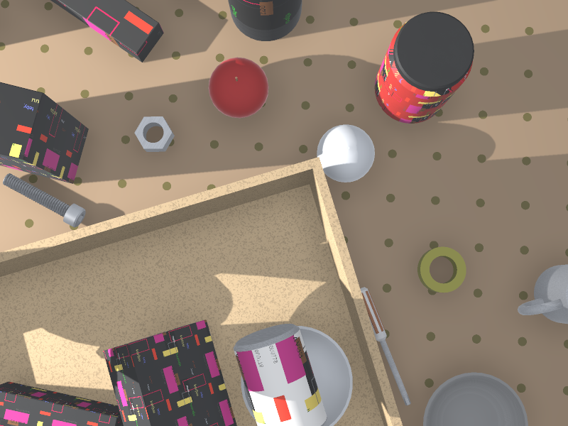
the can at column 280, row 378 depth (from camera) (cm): 76.3
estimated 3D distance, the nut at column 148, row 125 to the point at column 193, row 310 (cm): 22.6
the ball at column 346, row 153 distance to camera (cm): 82.6
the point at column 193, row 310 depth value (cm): 87.2
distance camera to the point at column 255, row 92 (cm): 84.2
